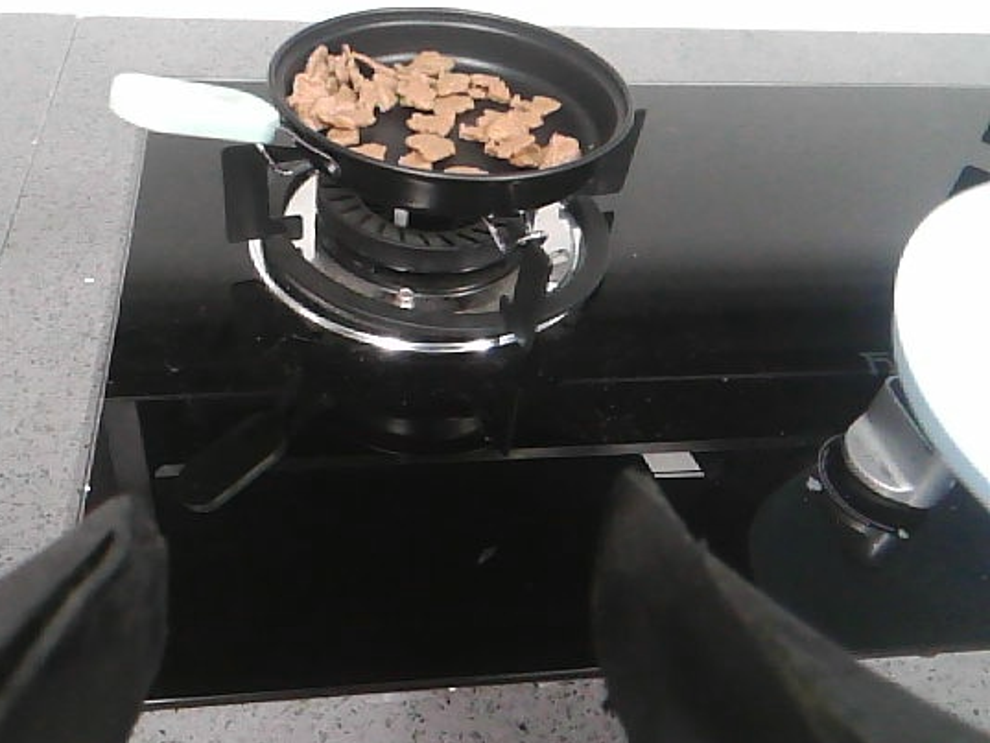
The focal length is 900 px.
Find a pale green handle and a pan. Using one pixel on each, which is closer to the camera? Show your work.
Pale green handle: pixel (172, 106), depth ≈ 32.0 cm
Pan: pixel (537, 59), depth ≈ 45.9 cm
Depths: 32.0 < 45.9
Closer to the camera: pale green handle
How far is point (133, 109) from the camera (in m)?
0.318
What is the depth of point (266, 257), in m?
0.436
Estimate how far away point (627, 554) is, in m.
0.109
